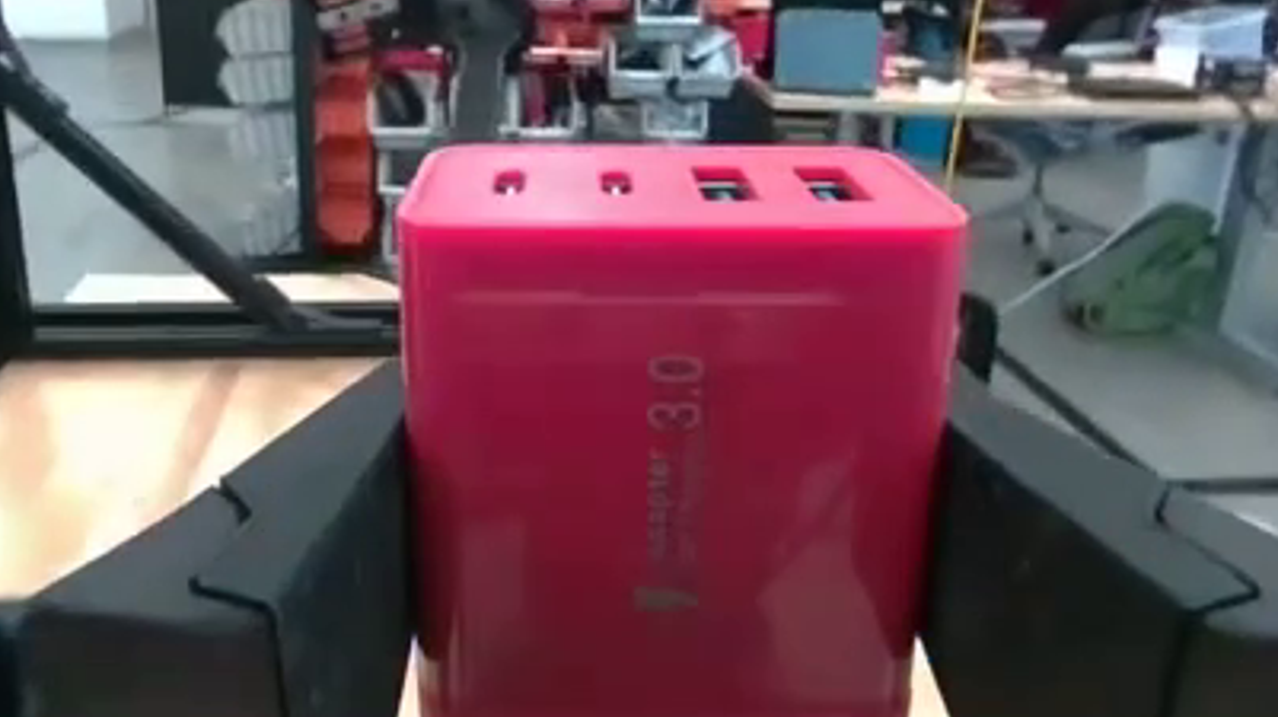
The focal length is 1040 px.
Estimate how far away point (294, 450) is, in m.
0.08
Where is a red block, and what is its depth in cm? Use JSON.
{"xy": [683, 301], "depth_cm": 8.0}
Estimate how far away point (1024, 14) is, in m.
3.70
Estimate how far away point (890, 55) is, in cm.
257.1
